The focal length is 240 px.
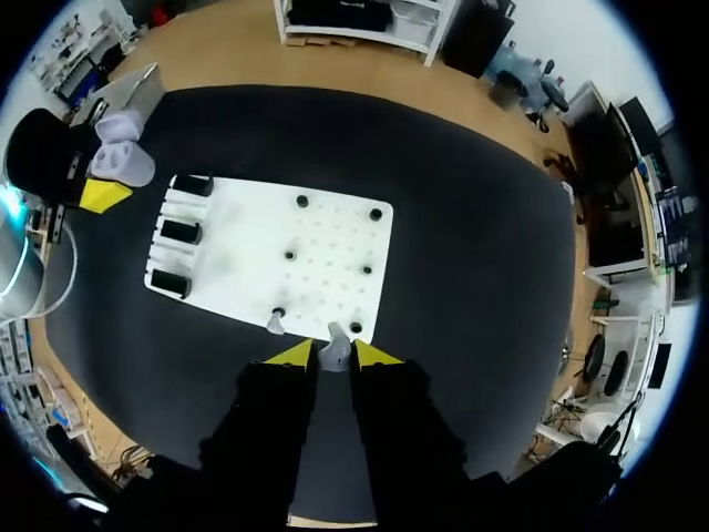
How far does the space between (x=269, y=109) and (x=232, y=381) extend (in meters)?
0.367

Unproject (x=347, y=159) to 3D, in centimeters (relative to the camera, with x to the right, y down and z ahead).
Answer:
(0.8, -12.2, 27.1)

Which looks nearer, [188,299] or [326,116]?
[188,299]

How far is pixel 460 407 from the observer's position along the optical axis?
0.234 metres

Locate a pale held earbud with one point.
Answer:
(335, 356)

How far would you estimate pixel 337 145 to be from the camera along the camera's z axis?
0.273 m

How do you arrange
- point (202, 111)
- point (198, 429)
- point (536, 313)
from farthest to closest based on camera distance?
point (202, 111)
point (536, 313)
point (198, 429)

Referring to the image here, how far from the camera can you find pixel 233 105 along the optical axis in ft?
0.918

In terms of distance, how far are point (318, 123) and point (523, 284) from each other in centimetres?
36.4

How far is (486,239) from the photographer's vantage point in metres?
0.265

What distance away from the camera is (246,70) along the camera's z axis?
3.802ft

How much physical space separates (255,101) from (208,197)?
17.1cm

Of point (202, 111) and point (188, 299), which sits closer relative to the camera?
point (188, 299)

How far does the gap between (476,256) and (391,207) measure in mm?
127

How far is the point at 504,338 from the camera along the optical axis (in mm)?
248

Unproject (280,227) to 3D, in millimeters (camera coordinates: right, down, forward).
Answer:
(-66, -33, 249)

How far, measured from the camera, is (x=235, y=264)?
241mm

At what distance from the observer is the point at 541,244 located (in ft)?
0.884
